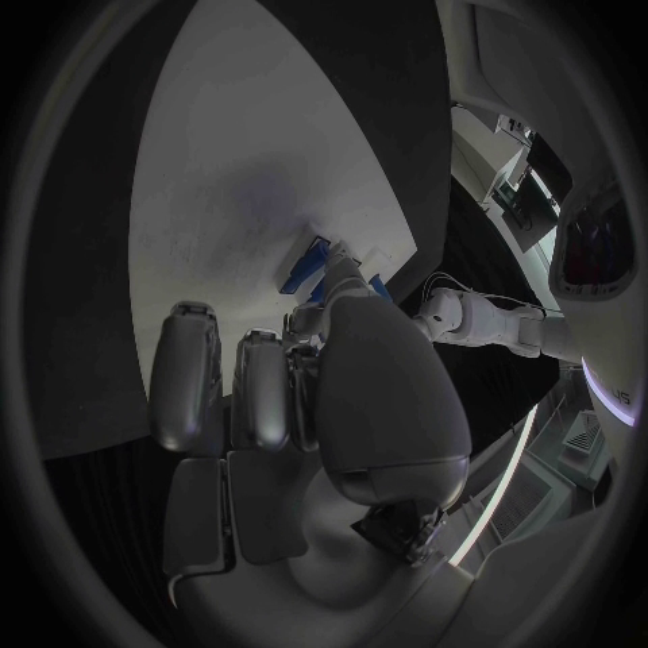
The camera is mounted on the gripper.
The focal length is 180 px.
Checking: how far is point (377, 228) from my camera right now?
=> Roughly 7.8 inches from the viewpoint.
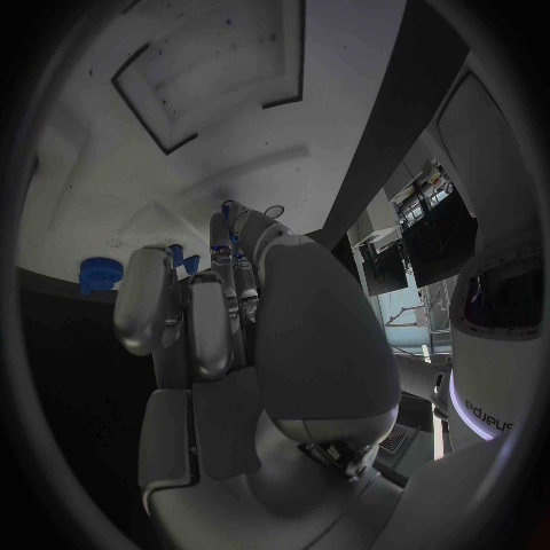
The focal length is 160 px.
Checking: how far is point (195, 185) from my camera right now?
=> Roughly 3.9 inches from the viewpoint.
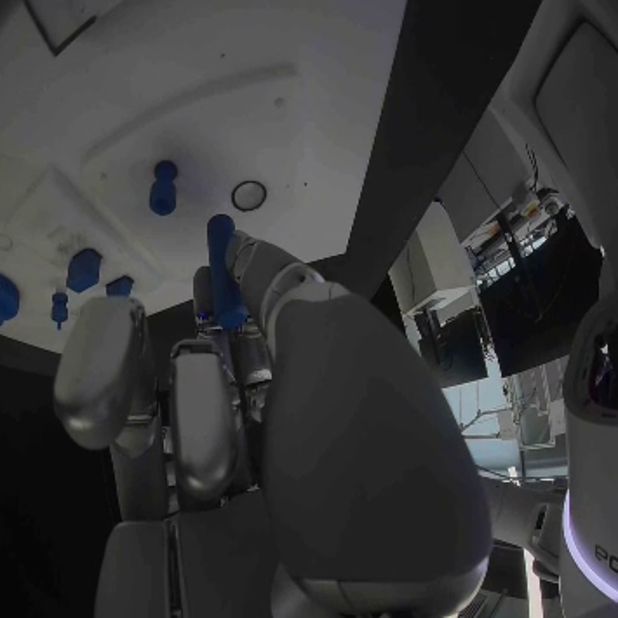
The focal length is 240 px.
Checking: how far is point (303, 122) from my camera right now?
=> Roughly 4.4 inches from the viewpoint.
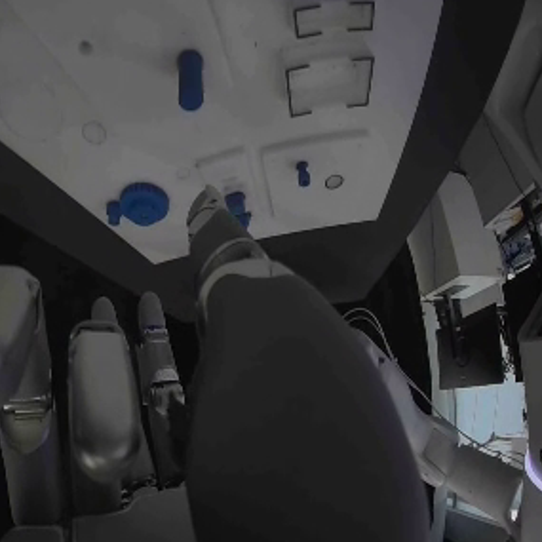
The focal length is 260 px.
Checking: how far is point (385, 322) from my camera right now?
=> Roughly 55.4 inches from the viewpoint.
